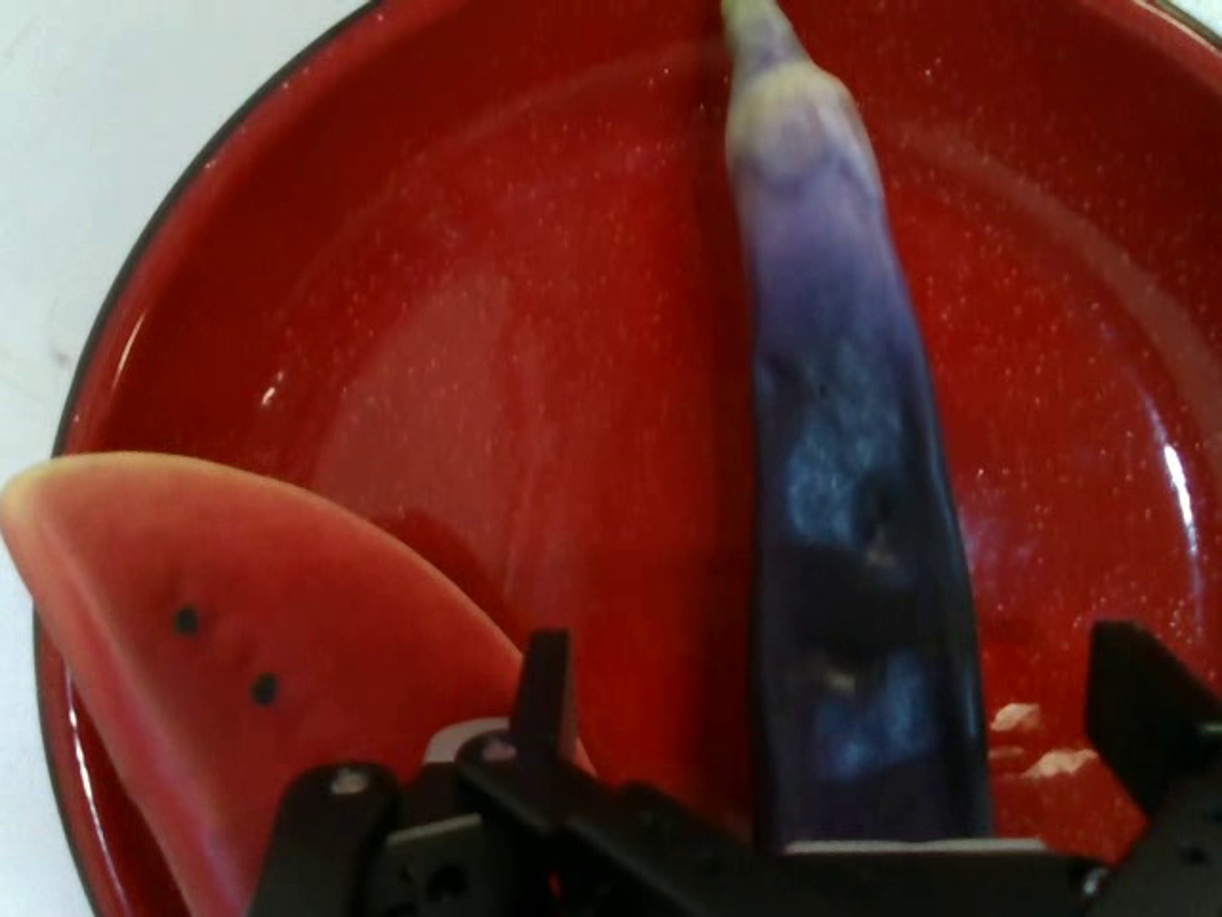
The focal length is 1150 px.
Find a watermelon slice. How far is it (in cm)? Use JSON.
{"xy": [212, 652], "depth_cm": 16.1}
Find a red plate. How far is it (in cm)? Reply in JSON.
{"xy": [480, 287], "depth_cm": 23.5}
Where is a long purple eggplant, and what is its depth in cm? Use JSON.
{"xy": [850, 440], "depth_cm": 19.3}
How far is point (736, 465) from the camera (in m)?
0.23
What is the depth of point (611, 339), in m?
0.23
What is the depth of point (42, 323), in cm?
24.9
